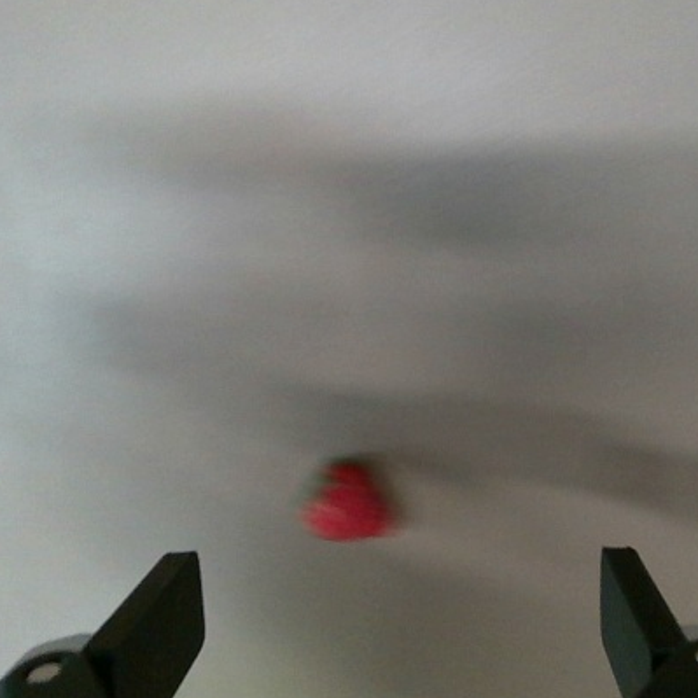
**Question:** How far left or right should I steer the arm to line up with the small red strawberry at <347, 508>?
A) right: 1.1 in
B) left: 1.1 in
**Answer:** B

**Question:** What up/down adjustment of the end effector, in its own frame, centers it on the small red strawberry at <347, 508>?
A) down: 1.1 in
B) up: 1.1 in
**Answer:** A

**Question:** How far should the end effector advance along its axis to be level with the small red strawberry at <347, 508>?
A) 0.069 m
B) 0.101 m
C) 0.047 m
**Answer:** B

